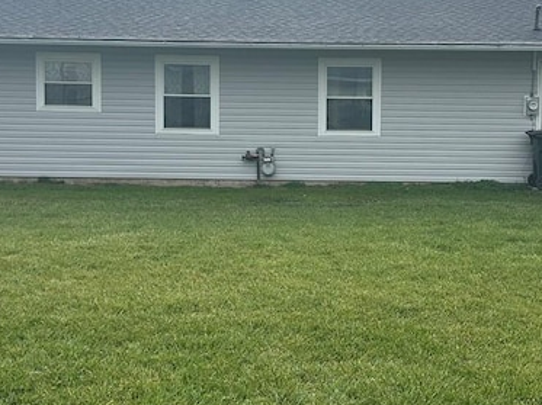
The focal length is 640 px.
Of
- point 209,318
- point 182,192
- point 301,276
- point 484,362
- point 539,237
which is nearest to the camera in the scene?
point 484,362

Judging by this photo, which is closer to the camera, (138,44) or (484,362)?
(484,362)

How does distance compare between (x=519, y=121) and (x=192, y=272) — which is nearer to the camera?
(x=192, y=272)

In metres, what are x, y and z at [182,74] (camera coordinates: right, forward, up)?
(-1.47, 10.68, 2.14)

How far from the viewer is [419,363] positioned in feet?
10.9

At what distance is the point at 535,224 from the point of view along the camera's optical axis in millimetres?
7118

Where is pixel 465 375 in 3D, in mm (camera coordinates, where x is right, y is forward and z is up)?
(965, 3181, -852)

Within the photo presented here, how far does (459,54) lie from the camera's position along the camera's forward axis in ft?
33.5

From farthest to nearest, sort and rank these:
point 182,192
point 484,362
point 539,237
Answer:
point 182,192 > point 539,237 > point 484,362

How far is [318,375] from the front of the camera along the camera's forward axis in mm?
3218

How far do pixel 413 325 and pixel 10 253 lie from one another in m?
3.77

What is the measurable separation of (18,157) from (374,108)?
6.01 metres

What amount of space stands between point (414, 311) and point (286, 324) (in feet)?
2.87

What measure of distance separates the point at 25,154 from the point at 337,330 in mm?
8610

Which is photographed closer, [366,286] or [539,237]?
[366,286]

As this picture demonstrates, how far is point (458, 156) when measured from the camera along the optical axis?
34.5ft

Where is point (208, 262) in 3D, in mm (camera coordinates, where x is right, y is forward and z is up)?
(-522, 5534, -498)

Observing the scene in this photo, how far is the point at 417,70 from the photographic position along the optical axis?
10.4 meters

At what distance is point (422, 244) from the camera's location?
6126 millimetres

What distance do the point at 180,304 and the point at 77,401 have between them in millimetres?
1410

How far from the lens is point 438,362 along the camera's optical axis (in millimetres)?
3337

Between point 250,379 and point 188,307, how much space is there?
1234 millimetres

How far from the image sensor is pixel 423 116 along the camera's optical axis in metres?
10.4
